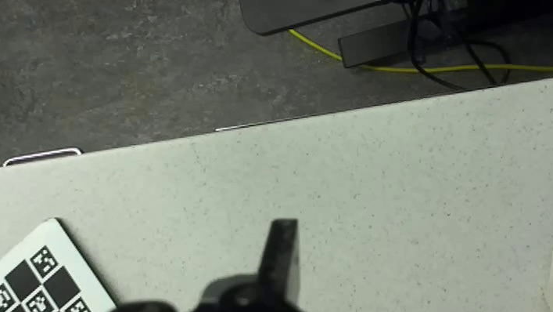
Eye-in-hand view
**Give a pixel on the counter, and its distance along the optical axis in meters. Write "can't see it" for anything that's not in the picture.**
column 385, row 186, 0.49 metres

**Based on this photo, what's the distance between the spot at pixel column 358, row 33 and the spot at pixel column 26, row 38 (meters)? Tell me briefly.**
My estimate is 0.92 metres.

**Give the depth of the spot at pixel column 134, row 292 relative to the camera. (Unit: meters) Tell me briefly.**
The spot at pixel column 134, row 292 sits about 0.56 metres away.

